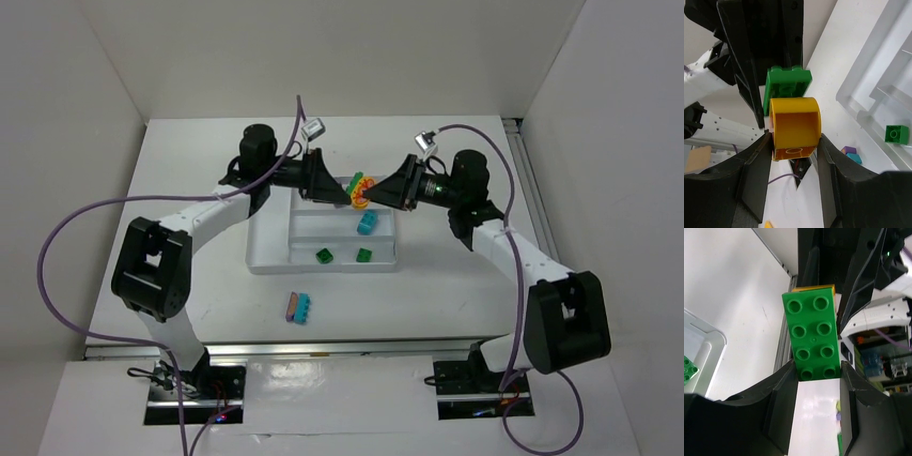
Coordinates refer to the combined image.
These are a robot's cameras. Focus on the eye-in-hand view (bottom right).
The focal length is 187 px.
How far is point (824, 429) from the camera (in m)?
0.622
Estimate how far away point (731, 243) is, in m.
0.448
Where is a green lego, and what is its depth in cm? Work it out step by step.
Pixel: (813, 337)
Edges: (807, 288), (814, 380)
Apparent size = √((814 - 807)² + (380 - 288)²) = 92 px
Actual size ≈ 6.3 cm
Distance from the camera = focal length · actual size / apparent size = 187 · 6.3 / 92 = 12.8 cm
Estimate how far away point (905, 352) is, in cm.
434.0
